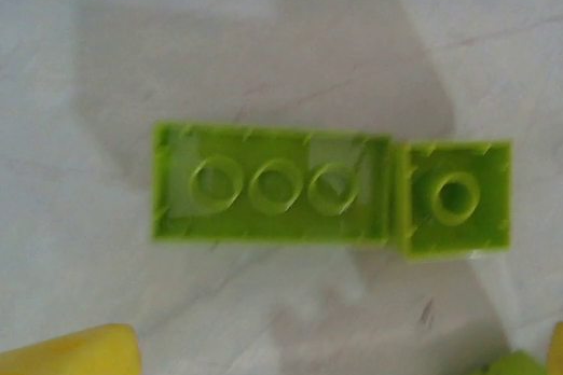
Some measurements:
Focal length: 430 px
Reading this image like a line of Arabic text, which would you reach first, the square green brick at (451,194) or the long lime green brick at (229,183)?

the square green brick

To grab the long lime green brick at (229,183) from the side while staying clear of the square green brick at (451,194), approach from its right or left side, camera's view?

left

